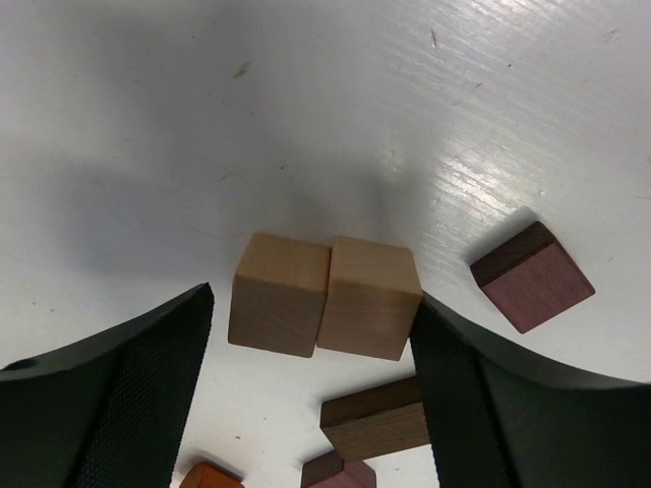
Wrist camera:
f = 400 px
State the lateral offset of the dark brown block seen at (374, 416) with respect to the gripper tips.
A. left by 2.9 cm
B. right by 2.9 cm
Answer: B.
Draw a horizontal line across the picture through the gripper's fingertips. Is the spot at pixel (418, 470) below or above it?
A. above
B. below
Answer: B.
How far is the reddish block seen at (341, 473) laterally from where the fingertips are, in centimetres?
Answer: Right by 1.5 cm
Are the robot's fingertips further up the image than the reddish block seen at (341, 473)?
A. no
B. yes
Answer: B.
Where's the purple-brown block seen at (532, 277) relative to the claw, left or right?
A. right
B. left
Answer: A.
